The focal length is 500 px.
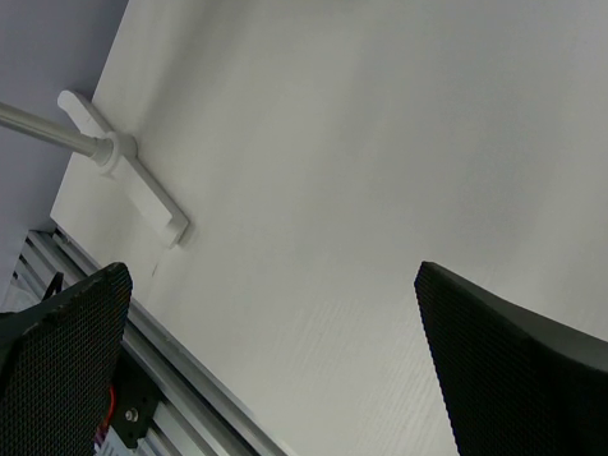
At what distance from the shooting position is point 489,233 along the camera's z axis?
1.081ft

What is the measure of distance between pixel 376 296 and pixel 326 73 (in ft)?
0.656

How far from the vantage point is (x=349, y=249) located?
1.286ft

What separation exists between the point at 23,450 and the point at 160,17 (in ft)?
2.080

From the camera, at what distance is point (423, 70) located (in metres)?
0.378

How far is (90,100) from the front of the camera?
738 mm

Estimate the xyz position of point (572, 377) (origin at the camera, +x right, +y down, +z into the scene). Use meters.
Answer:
(0.038, 0.021, 0.074)

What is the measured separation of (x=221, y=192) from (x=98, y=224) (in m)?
0.227

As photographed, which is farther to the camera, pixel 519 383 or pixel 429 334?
pixel 429 334

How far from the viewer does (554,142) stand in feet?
1.029

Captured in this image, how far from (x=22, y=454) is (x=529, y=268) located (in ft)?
0.961

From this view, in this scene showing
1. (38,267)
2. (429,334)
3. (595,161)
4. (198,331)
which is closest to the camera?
(429,334)

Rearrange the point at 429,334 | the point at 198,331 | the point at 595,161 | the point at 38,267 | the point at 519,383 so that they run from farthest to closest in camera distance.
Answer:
the point at 38,267 → the point at 198,331 → the point at 595,161 → the point at 429,334 → the point at 519,383

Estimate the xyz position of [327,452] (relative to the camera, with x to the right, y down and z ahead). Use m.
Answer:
(0.017, 0.166, 0.376)

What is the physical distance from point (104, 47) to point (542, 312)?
686 millimetres

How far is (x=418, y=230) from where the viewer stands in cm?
36.0

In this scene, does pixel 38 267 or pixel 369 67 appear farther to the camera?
pixel 38 267

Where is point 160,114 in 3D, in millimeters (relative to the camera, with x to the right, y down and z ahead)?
(-172, -136, 585)

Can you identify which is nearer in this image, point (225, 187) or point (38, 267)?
point (225, 187)

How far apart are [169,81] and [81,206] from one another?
21.9cm

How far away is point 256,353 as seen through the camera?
0.433 meters

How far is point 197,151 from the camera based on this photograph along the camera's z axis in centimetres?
52.9

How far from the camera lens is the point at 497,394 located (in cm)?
9.9
